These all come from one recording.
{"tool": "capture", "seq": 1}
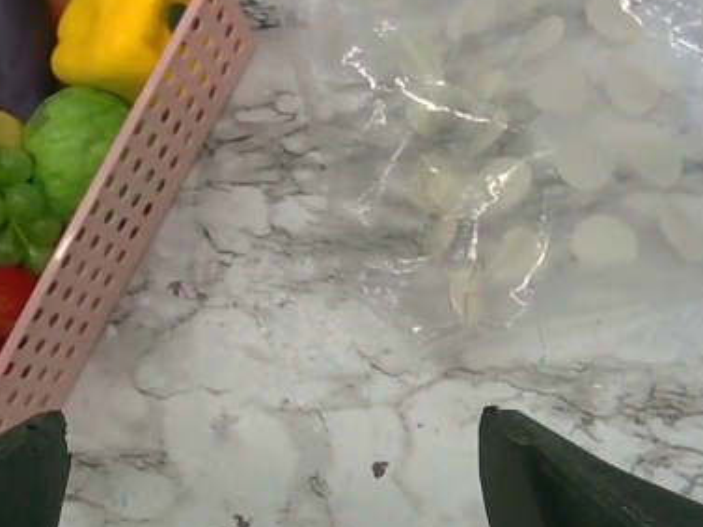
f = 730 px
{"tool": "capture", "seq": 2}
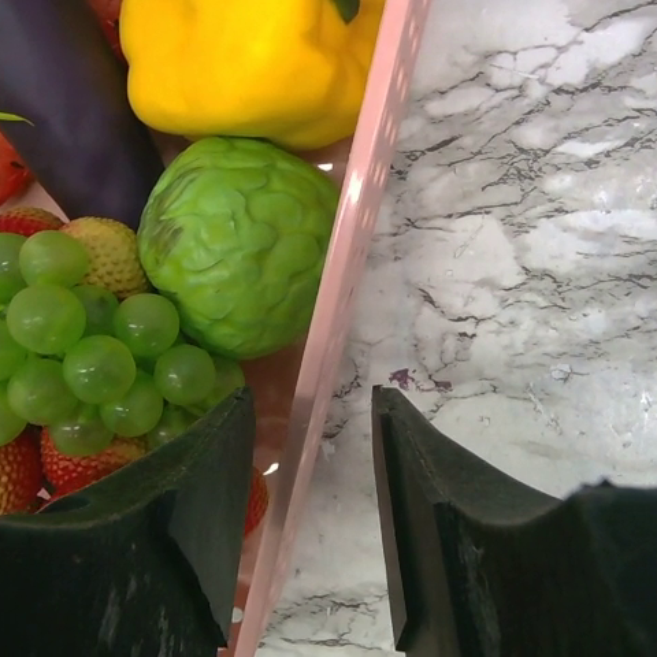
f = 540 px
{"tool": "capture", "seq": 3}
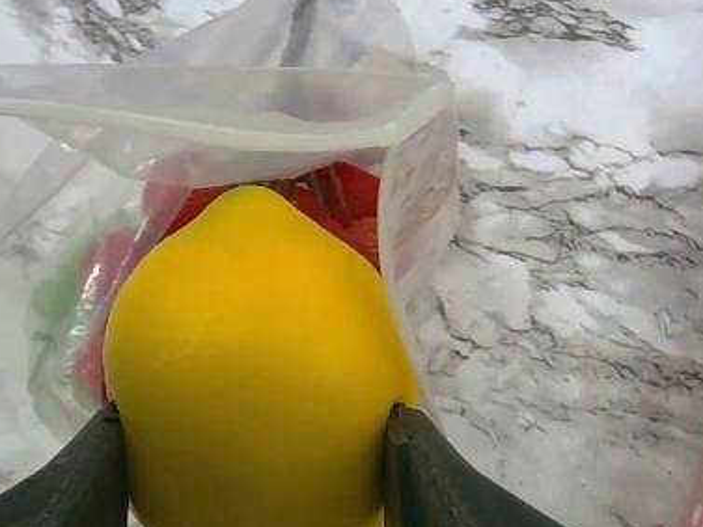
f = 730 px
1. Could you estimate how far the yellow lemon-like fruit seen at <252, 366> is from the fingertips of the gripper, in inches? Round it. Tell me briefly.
1 in, roughly.
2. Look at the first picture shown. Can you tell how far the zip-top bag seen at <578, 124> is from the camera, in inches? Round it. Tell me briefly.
It's 15 in away.
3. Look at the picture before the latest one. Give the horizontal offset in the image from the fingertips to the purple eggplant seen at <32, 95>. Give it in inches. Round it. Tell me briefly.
Should be 4 in to the left.
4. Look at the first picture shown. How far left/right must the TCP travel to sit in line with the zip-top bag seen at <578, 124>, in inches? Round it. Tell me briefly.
About 6 in to the right.
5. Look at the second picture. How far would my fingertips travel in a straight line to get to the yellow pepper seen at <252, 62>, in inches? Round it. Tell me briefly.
4 in in a straight line.
